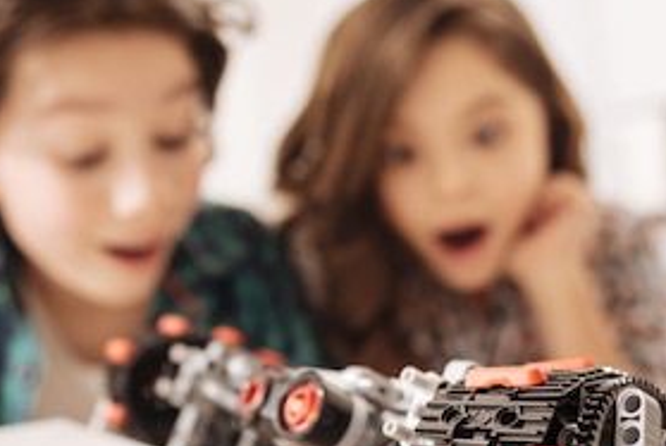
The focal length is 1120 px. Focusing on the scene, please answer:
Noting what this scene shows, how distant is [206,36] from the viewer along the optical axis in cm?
88

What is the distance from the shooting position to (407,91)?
84cm

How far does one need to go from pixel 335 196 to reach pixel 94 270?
0.19 metres

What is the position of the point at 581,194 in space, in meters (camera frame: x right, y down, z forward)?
(0.20, -0.02, 0.91)

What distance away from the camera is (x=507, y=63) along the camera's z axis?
2.81ft

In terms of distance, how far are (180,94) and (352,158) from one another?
137 mm

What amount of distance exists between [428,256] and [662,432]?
1.79 ft

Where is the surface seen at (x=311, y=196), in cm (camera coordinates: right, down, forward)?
(-2, -2, 90)

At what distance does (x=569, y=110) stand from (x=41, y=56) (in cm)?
41

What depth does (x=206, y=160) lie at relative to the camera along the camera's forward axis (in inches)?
34.4

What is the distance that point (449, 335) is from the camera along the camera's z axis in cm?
89

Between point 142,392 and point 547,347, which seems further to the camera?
point 547,347

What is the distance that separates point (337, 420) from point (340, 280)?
43 cm

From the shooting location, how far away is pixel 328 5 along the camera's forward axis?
1.81 metres

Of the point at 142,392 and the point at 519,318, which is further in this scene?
the point at 519,318

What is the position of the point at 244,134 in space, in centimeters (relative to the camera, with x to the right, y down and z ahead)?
(-14, -14, 177)

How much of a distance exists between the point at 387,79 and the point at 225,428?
0.37m

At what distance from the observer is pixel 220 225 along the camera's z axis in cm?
91

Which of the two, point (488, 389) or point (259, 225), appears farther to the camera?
point (259, 225)

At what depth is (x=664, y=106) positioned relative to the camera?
7.66 feet

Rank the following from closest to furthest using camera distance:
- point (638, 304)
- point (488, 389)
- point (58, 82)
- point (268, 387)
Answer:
point (488, 389) < point (268, 387) < point (58, 82) < point (638, 304)

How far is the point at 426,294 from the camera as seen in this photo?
90cm

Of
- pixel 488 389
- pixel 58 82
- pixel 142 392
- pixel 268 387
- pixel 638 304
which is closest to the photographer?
pixel 488 389
